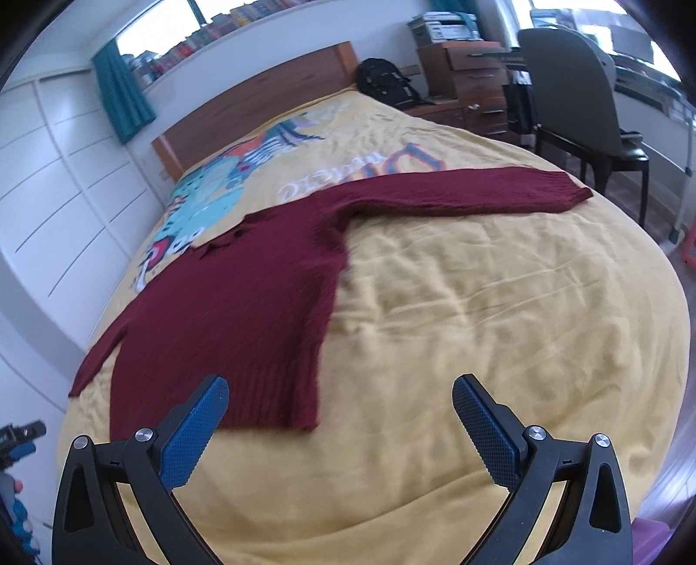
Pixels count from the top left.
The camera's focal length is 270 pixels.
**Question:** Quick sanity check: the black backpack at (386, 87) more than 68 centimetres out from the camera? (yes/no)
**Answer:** Yes

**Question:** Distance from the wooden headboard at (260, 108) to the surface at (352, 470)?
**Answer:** They're about 191.7 centimetres apart.

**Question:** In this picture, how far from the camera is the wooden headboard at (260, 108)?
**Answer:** Depth: 140.8 centimetres.

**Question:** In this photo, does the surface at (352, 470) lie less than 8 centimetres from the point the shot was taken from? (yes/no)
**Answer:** No

